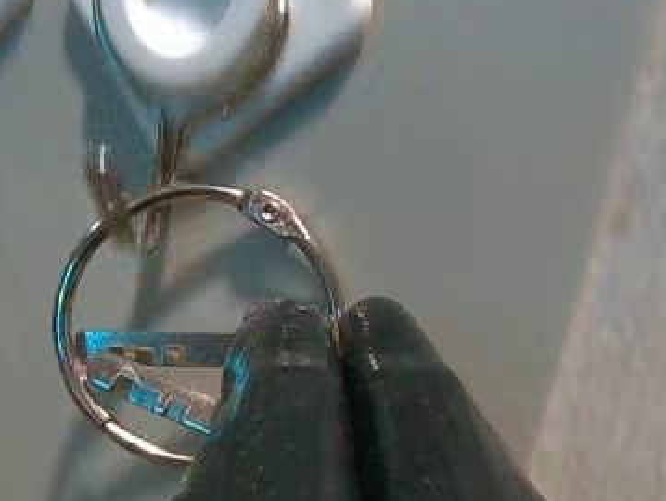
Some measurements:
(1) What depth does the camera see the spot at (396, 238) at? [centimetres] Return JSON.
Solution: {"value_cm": 9.9}
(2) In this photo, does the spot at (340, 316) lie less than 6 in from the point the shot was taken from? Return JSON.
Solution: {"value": true}
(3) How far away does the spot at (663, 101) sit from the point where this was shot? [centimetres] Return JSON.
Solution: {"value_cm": 8.7}
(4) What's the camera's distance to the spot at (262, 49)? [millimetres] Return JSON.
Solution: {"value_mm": 100}
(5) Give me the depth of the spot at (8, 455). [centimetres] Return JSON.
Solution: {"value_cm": 13.6}
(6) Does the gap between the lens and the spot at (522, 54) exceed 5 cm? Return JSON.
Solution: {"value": true}
